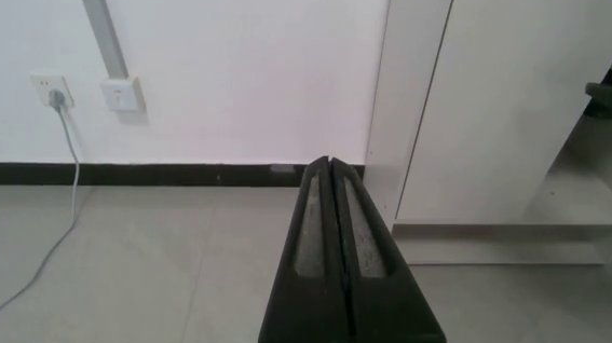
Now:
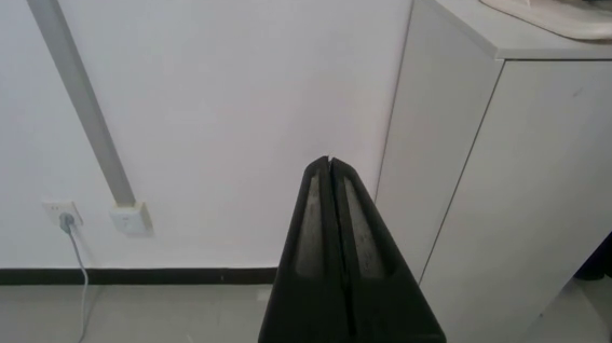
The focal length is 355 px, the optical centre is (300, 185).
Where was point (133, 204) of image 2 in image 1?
[125, 75]
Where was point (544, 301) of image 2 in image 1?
[559, 135]
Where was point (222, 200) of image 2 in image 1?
[219, 73]
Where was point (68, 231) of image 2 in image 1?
[58, 109]
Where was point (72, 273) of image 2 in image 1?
[66, 170]
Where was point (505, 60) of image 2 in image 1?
out of view
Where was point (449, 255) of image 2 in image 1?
[457, 41]
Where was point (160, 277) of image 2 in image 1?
[154, 176]
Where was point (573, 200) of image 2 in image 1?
out of view
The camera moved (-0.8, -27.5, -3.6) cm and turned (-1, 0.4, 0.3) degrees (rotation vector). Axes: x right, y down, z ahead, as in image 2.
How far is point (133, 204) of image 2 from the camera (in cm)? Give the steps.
Same point in image 1: (125, 75)
Lens distortion: small
Corrected for the turn = (125, 75) rotated by (1, -0.4, -0.3) degrees = (120, 69)
Parallax in y = 69 − 204 = -135 px
Pixels from centre = 69 − 185 = -116 px
Depth = (focal length × move down − pixels from centre × move ahead) / parallax = (355 × (-27.5) − (-116) × (-3.6)) / (-135) = (-9762.5 − 417.6) / (-135) = -10180.1 / (-135) = 75.4 cm
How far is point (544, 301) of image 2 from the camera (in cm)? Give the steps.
Same point in image 1: (559, 135)
Lens distortion: small
Corrected for the turn = (559, 135) rotated by (1, -0.4, -0.3) degrees = (556, 128)
Parallax in y = 128 − 301 = -173 px
Pixels from centre = 128 − 185 = -57 px
Depth = (focal length × move down − pixels from centre × move ahead) / parallax = (355 × (-27.5) − (-57) × (-3.6)) / (-173) = (-9762.5 − 205.2) / (-173) = -9967.7 / (-173) = 57.6 cm
